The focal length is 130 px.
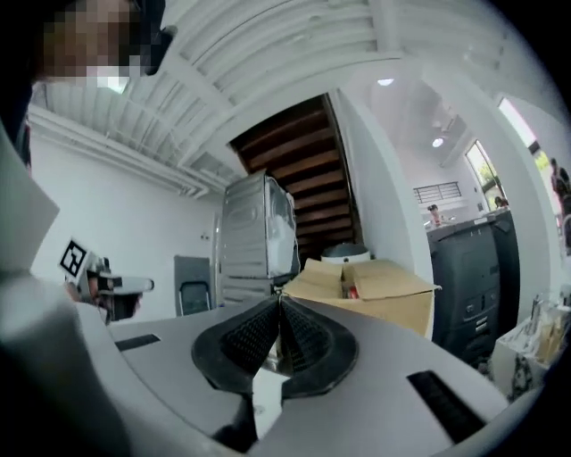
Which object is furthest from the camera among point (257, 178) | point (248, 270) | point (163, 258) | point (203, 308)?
point (203, 308)

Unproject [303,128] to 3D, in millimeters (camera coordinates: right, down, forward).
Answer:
(208, -1148, 1351)

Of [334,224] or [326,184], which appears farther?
[334,224]

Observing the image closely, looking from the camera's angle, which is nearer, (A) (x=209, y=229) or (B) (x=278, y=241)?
(B) (x=278, y=241)

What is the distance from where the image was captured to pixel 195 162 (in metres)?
1.711

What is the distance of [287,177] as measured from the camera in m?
1.766

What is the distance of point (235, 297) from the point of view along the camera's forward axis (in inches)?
36.17

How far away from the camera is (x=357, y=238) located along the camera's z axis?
2.124 m

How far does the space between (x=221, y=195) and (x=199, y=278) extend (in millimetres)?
1812

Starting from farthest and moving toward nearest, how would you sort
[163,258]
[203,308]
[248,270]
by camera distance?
[203,308], [163,258], [248,270]

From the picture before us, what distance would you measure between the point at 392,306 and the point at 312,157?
1718 millimetres

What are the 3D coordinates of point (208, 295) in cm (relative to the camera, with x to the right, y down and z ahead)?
(-129.7, 113.8, 193.4)

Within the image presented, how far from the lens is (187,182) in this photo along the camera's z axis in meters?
1.797

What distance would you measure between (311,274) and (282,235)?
14.61 inches

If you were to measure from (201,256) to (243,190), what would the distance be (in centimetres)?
171.5

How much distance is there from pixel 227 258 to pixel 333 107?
6.412ft

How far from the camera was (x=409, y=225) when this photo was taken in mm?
498

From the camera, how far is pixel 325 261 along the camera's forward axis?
4.340 ft

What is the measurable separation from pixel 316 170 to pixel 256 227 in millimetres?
1201

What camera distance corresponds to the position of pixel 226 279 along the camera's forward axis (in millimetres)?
996

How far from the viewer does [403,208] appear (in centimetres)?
52.5

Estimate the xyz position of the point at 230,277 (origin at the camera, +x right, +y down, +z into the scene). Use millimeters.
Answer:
(-436, 389, 986)
